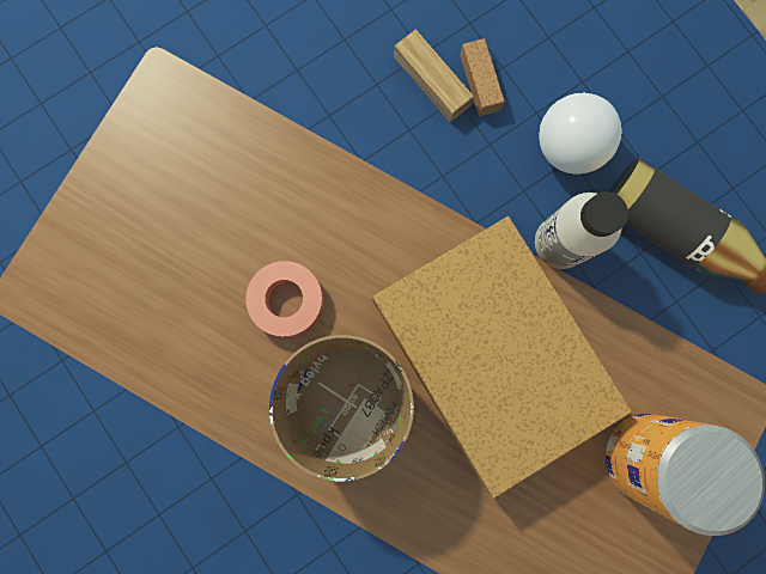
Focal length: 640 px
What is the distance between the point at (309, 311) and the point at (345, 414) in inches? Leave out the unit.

4

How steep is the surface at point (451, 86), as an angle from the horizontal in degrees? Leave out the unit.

0

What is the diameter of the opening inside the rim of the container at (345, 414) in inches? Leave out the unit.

4

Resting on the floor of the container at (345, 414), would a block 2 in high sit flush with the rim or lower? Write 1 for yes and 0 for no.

1

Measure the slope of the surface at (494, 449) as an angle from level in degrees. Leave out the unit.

0

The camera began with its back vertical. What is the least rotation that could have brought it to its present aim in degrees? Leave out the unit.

83

